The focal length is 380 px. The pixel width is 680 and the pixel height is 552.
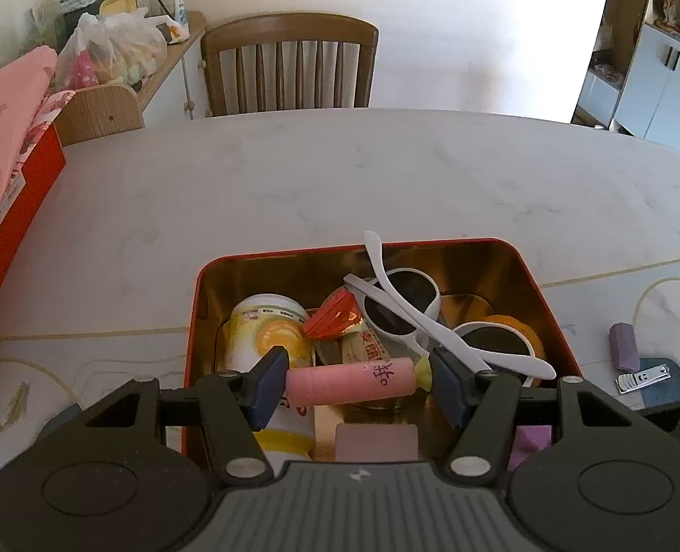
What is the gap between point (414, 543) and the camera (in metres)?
0.04

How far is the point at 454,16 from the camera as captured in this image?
891 millimetres

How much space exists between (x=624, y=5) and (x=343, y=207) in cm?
324.1

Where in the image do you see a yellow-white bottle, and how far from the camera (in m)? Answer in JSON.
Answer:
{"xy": [265, 331], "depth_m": 0.180}

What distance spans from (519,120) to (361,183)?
29.8 centimetres

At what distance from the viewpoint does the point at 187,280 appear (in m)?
0.27

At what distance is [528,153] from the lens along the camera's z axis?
410 mm

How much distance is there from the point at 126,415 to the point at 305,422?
0.09 metres

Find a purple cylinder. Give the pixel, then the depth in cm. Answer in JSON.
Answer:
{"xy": [624, 345], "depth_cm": 21.9}

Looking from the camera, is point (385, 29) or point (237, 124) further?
point (385, 29)

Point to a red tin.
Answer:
(537,280)

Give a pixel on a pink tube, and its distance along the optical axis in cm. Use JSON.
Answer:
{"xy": [349, 380], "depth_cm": 14.2}

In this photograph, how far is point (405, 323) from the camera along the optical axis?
185mm

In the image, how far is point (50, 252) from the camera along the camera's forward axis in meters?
0.28

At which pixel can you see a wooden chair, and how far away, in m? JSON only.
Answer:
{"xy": [292, 27], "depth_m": 0.819}

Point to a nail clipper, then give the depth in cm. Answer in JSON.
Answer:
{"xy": [640, 377], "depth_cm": 20.9}

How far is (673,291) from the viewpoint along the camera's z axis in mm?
270

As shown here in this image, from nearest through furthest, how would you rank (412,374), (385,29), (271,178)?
1. (412,374)
2. (271,178)
3. (385,29)

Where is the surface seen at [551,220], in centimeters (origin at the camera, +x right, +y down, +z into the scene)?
(20.5, -5.3, 32.8)

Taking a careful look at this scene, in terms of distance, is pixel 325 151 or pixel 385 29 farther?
pixel 385 29

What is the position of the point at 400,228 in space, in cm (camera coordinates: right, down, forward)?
(4.9, -3.9, 31.0)

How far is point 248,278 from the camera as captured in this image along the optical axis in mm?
209

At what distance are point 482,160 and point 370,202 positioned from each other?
15.8cm
